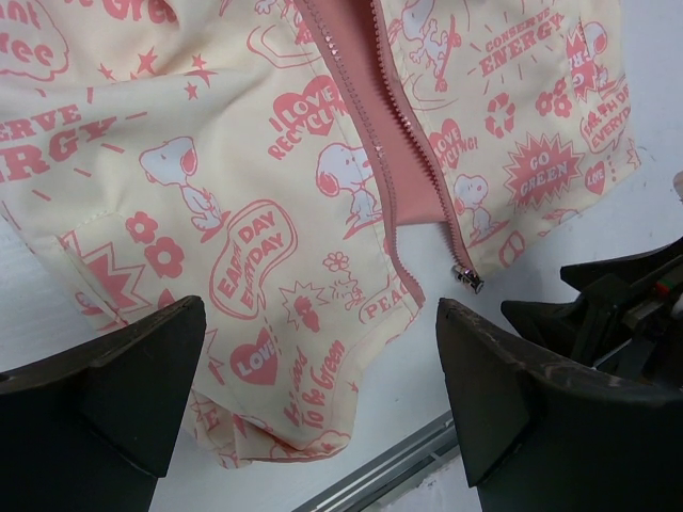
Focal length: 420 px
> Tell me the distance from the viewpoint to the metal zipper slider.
0.316 m.
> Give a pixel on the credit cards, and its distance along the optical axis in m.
Can't see any credit cards.
